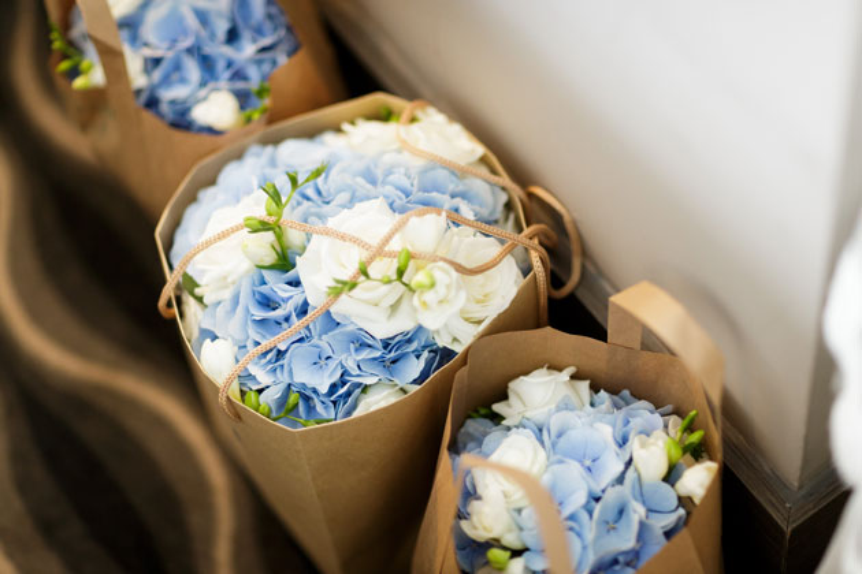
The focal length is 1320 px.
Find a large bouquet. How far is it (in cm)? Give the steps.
Position in the image: (320, 267)
Edge pixels: (194, 349), (498, 187)
Span in the image = √((498 - 194)² + (349 - 187)²) = 344 px
Actual span ≈ 26.0 cm
Distance = focal length · actual span / span in the image = 1320 · 26.0 / 344 = 99.8 cm
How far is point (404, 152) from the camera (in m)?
1.088
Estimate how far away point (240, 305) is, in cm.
99.6
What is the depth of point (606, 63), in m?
0.955
